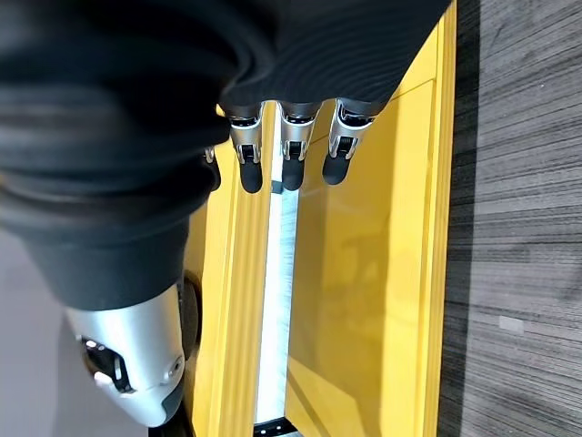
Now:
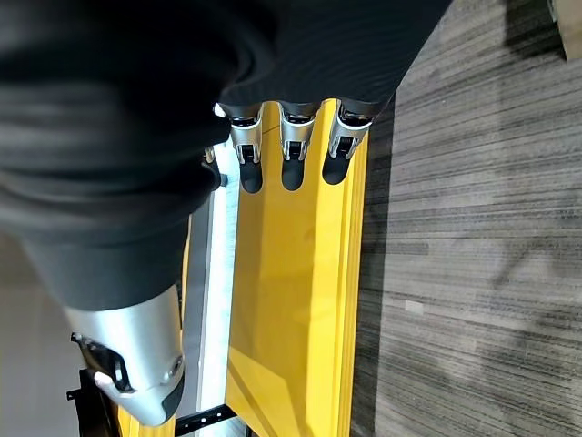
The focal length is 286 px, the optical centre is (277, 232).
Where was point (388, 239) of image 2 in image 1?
[475, 245]
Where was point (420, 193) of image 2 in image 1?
[516, 191]
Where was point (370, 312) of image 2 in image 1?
[453, 329]
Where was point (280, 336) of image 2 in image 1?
[348, 349]
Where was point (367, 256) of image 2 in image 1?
[449, 263]
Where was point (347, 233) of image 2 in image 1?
[431, 236]
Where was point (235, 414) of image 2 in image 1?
[295, 429]
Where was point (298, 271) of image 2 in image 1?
[369, 279]
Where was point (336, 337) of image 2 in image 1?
[418, 354]
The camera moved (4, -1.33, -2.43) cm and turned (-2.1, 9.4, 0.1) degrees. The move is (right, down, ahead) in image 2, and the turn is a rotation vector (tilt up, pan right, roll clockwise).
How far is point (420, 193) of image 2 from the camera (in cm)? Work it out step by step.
Same point in image 1: (516, 191)
Lens distortion: small
Without the rotation = (516, 191) rotated by (2.1, -9.4, -0.1) degrees = (446, 185)
Disparity in x = 446 − 420 = 26 px
Pixels from centre = 446 − 277 = 169 px
Depth = (focal length × move right − pixels from centre × move ahead) ÷ disparity = (286 × 4 − 169 × (-2.43)) ÷ 26 = (1144 − (-410.67)) ÷ 26 = 1554.67 ÷ 26 = 59.8 cm
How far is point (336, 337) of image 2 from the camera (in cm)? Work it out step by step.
Same point in image 1: (418, 354)
Lens distortion: small
Without the rotation = (418, 354) rotated by (2.1, -9.4, -0.1) degrees = (362, 334)
Disparity in x = 362 − 336 = 26 px
Pixels from centre = 362 − 277 = 85 px
Depth = (focal length × move right − pixels from centre × move ahead) ÷ disparity = (286 × 4 − 85 × (-2.43)) ÷ 26 = (1144 − (-206.55)) ÷ 26 = 1350.55 ÷ 26 = 51.9 cm
